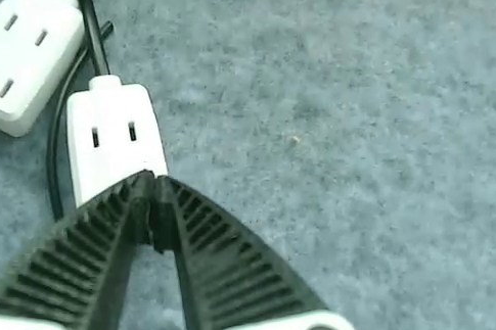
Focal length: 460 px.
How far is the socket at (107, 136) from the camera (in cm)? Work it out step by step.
True span ≈ 2.9 cm
Endpoints: (67, 145), (157, 127)
Span in the image = √((157 - 67)² + (145 - 127)²) = 92 px
Distance from the camera = focal length · true span / span in the image = 460 · 2.9 / 92 = 14.5 cm
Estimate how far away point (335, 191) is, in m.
0.168
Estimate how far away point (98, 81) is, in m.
0.162
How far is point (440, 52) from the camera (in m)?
0.200
